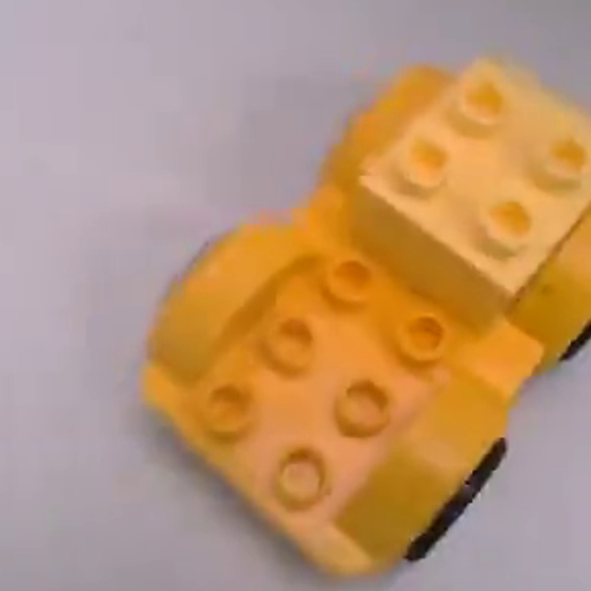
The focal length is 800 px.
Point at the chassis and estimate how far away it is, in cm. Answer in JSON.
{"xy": [305, 399], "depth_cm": 13.8}
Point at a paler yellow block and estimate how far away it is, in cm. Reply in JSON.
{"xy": [499, 174], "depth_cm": 13.7}
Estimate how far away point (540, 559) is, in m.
0.147
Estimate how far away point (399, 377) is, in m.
0.139
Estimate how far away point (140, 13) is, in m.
0.204
